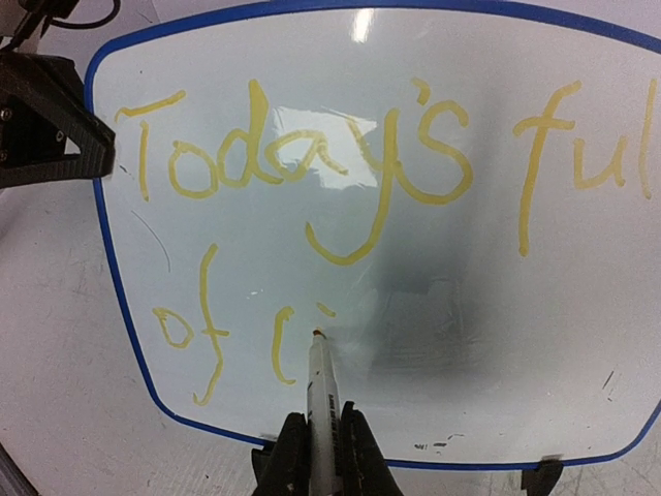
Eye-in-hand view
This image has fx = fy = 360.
Input: The spot at (372, 398) is it farther from camera than the spot at (48, 307)? Yes or no?
Output: No.
Input: The spot at (402, 342) is it farther from camera than the spot at (602, 142)? Yes or no?
Output: Yes.
Input: The spot at (334, 385) is it farther from camera than the spot at (396, 394)? Yes or no?
Output: No.
Input: Can you tell if the spot at (492, 219) is more than 5 centimetres away from the camera? Yes or no?
Output: Yes.
